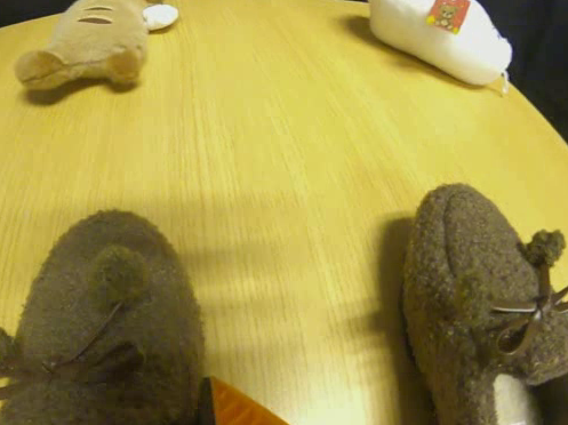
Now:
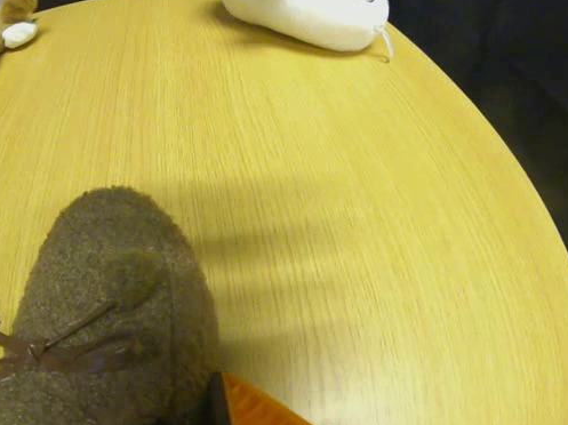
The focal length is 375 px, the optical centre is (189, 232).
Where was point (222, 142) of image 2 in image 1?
[441, 150]
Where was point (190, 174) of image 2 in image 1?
[434, 174]
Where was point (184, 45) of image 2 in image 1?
[352, 57]
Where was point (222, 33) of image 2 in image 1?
[367, 52]
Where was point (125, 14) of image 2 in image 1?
[262, 17]
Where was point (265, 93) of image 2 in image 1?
[444, 112]
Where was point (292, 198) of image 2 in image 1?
[501, 198]
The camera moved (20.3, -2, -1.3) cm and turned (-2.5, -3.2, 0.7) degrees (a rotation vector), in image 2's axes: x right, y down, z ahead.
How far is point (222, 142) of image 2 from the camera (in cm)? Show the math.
In image 1: (441, 150)
Lens distortion: too large to triangulate
Depth by eye: about 25.7 cm
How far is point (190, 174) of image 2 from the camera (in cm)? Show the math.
In image 1: (434, 174)
Lens distortion: too large to triangulate
Depth by eye: about 24.4 cm
